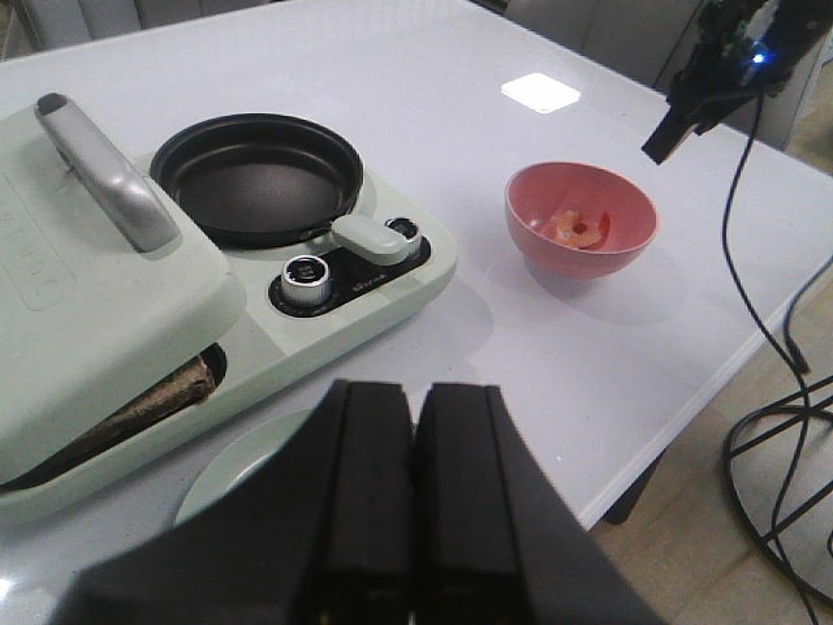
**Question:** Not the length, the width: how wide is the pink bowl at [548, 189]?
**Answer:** ~13.6 centimeters

